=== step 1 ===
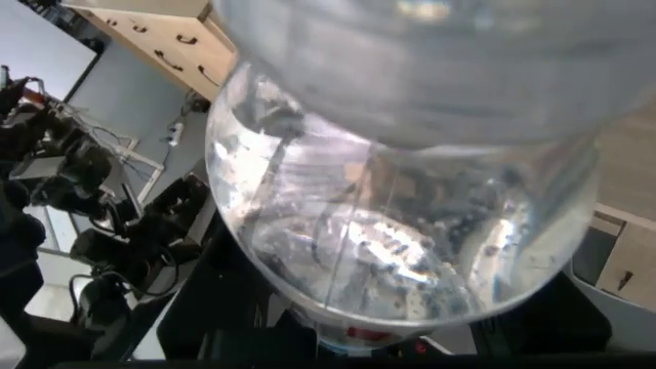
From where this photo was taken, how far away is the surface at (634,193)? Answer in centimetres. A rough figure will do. Approximately 45 centimetres
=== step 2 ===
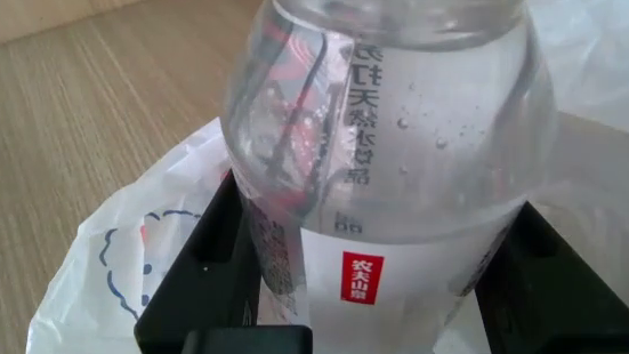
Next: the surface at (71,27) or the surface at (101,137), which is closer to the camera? The surface at (101,137)
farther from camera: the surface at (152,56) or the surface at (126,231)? The surface at (152,56)
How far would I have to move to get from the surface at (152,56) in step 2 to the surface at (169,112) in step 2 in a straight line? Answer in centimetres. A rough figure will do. Approximately 9 centimetres
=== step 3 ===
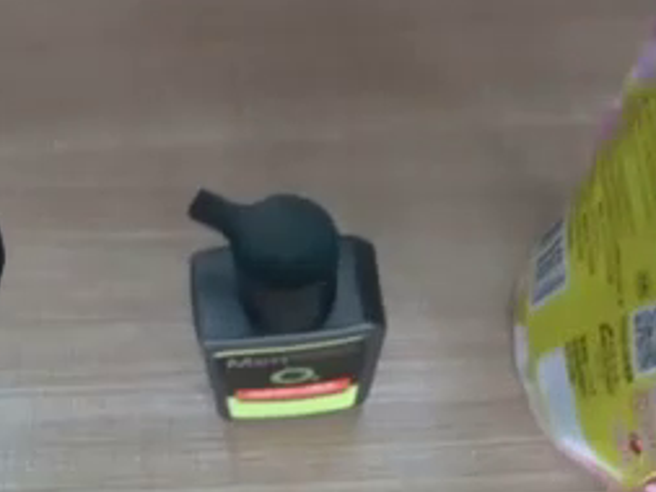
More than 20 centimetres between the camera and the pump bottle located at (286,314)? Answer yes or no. Yes
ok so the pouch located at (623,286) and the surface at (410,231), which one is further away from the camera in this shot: The surface at (410,231)
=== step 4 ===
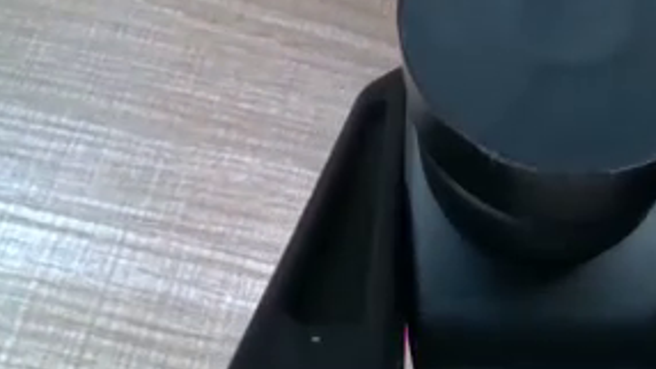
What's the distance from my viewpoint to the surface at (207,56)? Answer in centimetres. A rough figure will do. Approximately 24 centimetres
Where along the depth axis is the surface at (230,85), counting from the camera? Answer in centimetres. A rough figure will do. Approximately 24 centimetres
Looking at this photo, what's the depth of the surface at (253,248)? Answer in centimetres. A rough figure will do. Approximately 22 centimetres
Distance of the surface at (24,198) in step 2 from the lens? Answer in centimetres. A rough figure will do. Approximately 26 centimetres
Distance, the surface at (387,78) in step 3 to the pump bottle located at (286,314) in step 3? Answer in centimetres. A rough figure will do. Approximately 24 centimetres
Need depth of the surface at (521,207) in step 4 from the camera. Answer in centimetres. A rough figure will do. Approximately 7 centimetres
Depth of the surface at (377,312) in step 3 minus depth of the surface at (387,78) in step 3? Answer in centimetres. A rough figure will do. Approximately -18 centimetres
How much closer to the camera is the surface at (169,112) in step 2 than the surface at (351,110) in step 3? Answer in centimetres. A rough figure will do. 15 centimetres
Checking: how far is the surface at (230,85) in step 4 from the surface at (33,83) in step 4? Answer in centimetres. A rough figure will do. Approximately 6 centimetres
